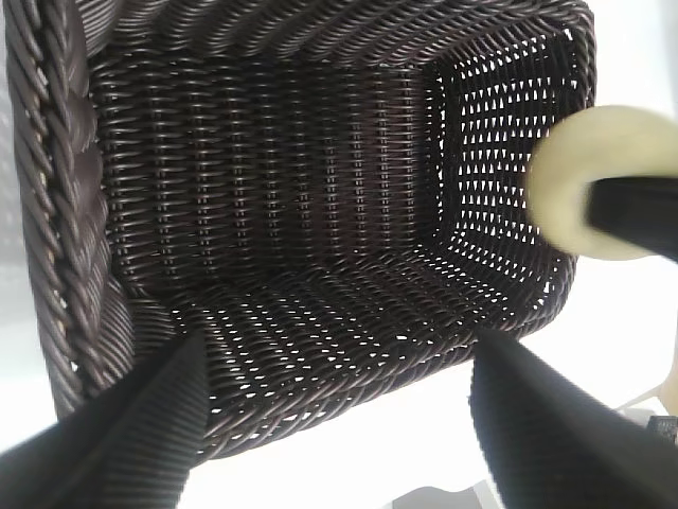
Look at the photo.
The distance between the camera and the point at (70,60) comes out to 163 millimetres.
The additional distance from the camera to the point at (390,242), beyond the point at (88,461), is 289 millimetres.
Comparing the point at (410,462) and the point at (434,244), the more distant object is the point at (410,462).
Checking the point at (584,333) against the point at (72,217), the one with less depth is the point at (72,217).
